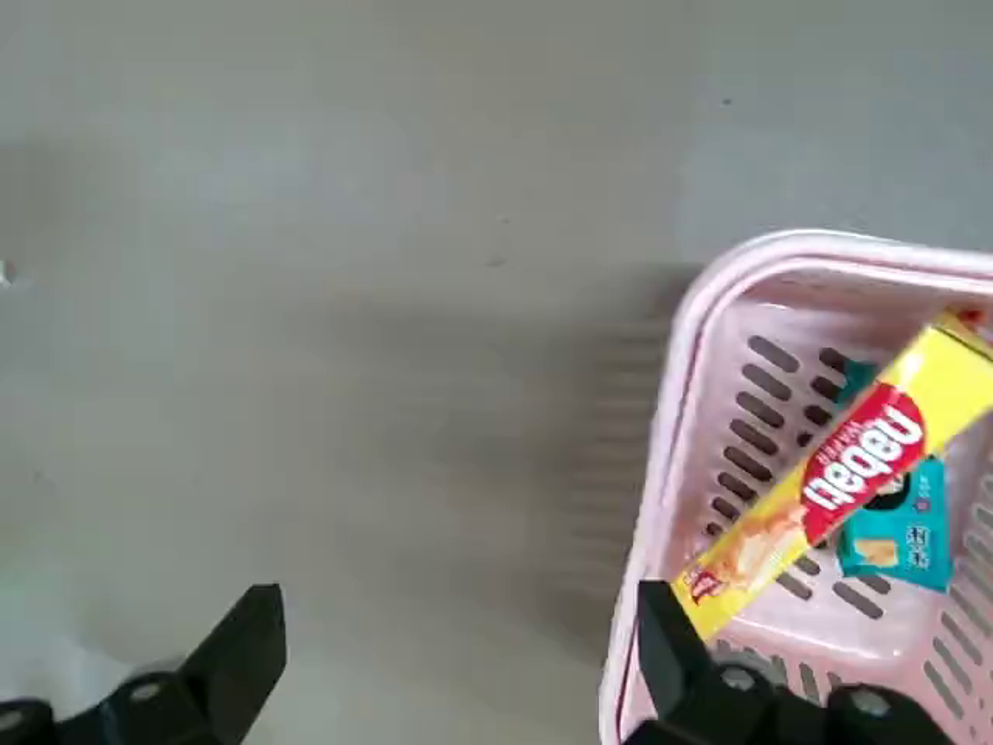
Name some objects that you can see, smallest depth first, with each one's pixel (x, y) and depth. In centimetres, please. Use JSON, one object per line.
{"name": "yellow snack package", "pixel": [942, 382], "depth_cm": 23.5}
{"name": "teal snack packet", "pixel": [903, 533], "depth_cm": 33.4}
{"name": "pink plastic basket", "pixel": [757, 340], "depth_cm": 37.4}

